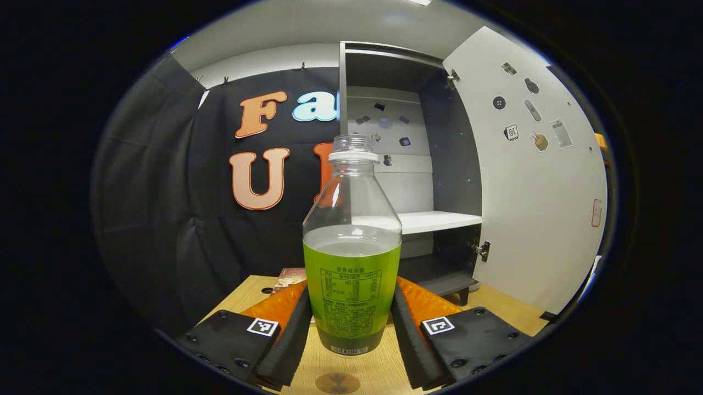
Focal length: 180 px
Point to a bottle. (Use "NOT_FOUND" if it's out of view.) column 352, row 257
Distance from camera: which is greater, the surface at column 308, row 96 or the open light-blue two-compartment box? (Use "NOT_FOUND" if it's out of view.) NOT_FOUND
